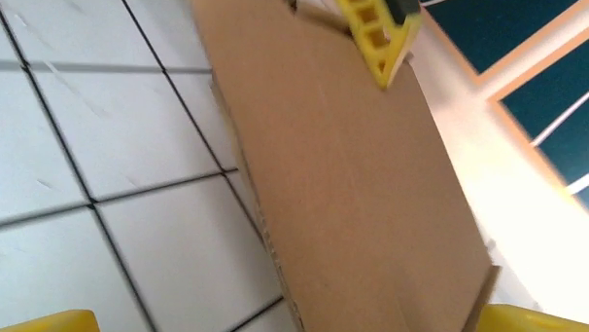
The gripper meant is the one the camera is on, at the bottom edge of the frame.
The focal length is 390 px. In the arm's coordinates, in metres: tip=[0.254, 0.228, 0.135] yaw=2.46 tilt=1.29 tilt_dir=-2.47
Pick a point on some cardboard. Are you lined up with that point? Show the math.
Cardboard: at (357, 202)
Spot straight below the gripper: below the picture
Error right in the picture ≈ 0.033 m
Error up in the picture ≈ 0.055 m
Picture right, in the arm's axes = (cos(yaw), sin(yaw)) = (cos(2.46), sin(2.46)) = (-0.777, 0.630)
Picture up, in the arm's axes = (-sin(yaw), cos(yaw)) = (-0.630, -0.777)
Move = error right * picture right + error up * picture up = 0.033 * (-0.777, 0.630) + 0.055 * (-0.630, -0.777) = (-0.060, -0.022) m
Target = tip + move = (0.254, 0.228) + (-0.060, -0.022) = (0.194, 0.206) m
Distance to move = sqrt((-0.060)^2 + (-0.022)^2) = 0.064 m
Lined up (within 0.02 m)? 0.064 >= 0.02, so no
